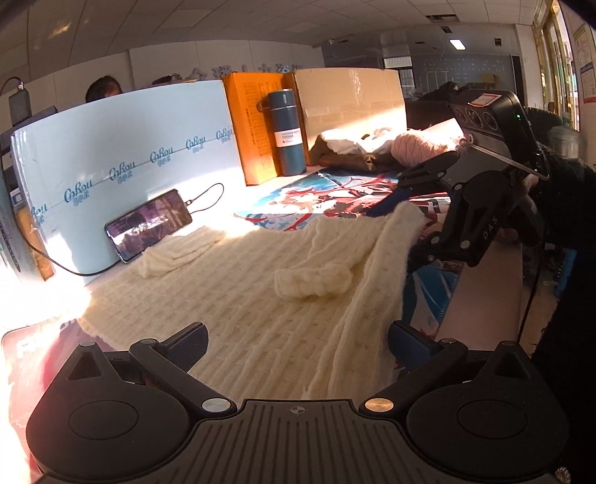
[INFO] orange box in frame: yes
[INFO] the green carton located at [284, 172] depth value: not found
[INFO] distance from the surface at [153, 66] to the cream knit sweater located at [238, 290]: 4477 millimetres
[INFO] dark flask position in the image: [287, 134]
